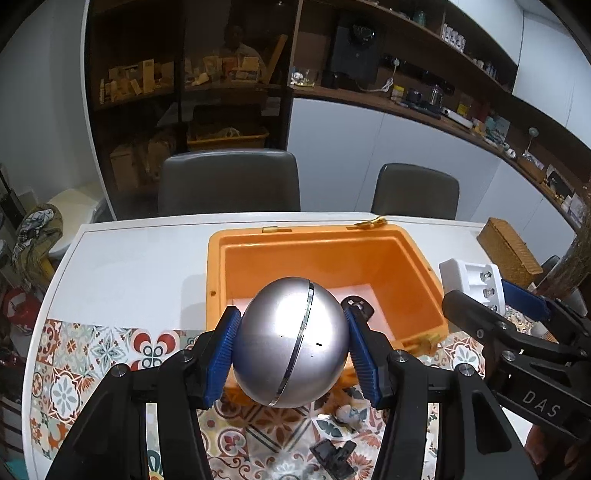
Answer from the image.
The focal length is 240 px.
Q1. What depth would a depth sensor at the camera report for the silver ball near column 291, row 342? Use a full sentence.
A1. The estimated depth of the silver ball near column 291, row 342 from the camera is 8.9 cm.

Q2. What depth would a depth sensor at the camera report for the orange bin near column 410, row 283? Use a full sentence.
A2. The estimated depth of the orange bin near column 410, row 283 from the camera is 31.9 cm.

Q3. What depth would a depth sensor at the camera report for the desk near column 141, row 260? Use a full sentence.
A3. The estimated depth of the desk near column 141, row 260 from the camera is 41.3 cm.

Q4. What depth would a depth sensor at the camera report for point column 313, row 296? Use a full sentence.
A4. The estimated depth of point column 313, row 296 from the camera is 10.4 cm.

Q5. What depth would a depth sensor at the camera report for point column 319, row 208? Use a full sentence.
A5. The estimated depth of point column 319, row 208 from the camera is 110.6 cm.

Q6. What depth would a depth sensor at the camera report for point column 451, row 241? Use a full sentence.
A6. The estimated depth of point column 451, row 241 from the camera is 60.9 cm.

